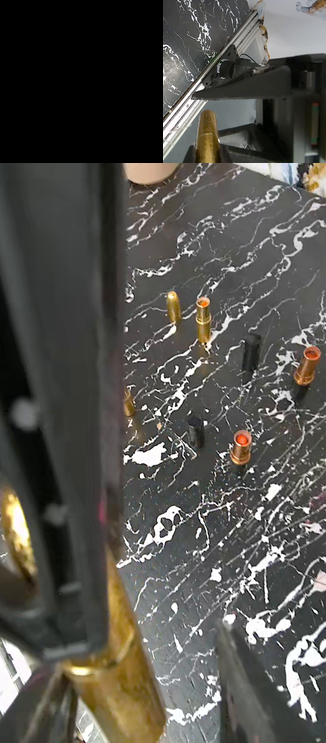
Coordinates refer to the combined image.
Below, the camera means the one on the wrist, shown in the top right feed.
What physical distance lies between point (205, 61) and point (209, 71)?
36 millimetres

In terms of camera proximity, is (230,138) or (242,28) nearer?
(230,138)

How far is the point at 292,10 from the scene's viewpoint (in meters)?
0.535

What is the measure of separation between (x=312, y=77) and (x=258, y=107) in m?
0.065

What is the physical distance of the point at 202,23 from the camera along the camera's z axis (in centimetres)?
36.6

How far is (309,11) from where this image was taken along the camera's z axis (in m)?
0.515

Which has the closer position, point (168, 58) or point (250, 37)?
point (168, 58)

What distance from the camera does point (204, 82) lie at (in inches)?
16.15

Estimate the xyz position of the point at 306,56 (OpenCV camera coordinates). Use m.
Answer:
(0.043, -0.017, 0.108)

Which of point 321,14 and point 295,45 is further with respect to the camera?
point 295,45

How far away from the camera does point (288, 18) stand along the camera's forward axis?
561 millimetres

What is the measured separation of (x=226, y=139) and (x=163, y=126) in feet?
0.968

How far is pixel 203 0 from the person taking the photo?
35.4 cm

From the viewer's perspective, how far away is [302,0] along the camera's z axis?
0.500 metres

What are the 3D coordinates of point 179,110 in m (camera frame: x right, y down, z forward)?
(-0.203, 0.087, 0.355)

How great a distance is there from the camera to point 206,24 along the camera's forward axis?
379 millimetres

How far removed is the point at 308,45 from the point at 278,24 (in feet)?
0.480

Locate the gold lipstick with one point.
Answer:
(206, 127)
